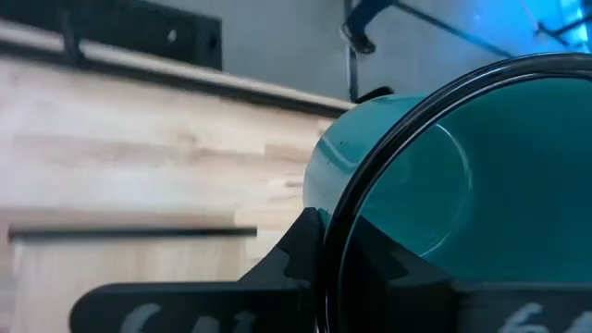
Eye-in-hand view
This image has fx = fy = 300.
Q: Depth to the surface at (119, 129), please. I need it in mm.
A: ~432mm
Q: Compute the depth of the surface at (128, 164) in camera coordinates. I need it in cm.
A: ~43.0cm
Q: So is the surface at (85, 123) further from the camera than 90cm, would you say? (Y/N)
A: N
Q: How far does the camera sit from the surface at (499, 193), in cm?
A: ~14.6cm
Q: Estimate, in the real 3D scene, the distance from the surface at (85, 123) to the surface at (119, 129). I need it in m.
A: ~0.042m
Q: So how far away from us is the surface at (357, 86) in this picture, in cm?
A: ~193.7cm
